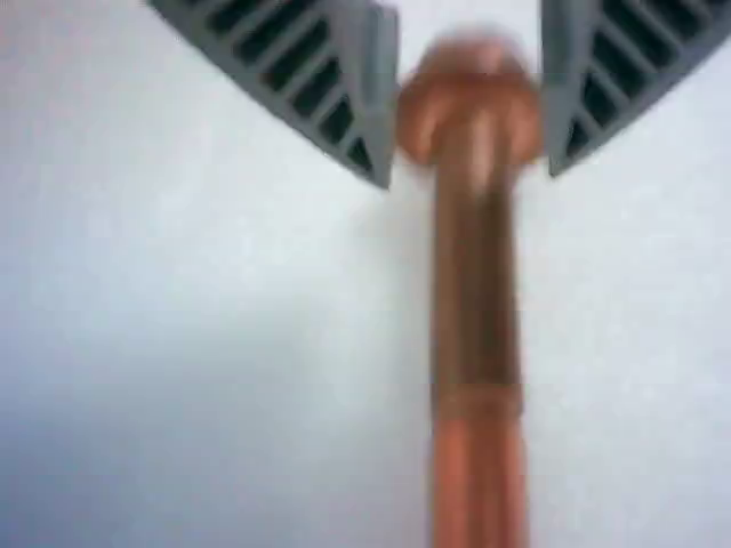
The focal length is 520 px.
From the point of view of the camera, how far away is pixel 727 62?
119mm

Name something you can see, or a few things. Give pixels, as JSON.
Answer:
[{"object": "white sheet", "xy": [173, 344]}]
